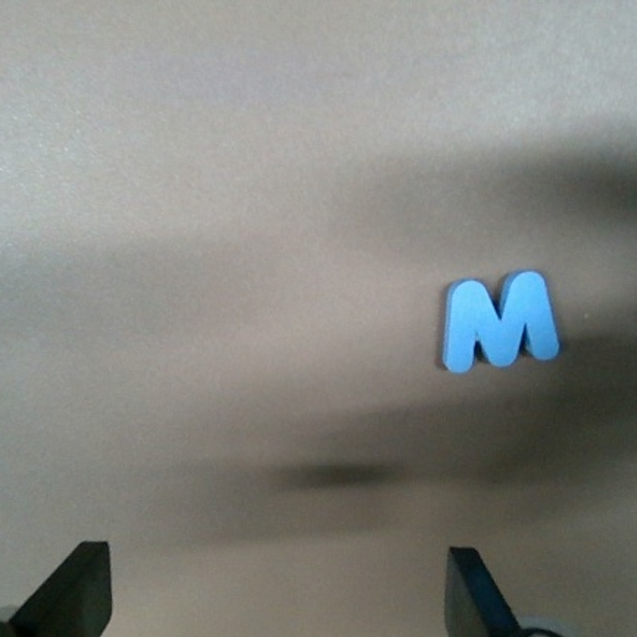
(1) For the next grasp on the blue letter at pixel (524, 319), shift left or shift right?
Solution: right
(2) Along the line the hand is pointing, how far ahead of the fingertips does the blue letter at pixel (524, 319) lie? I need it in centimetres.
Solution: 3.4cm
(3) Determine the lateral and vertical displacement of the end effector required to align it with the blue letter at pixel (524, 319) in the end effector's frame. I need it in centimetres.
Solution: right by 8.1cm / up by 7.3cm
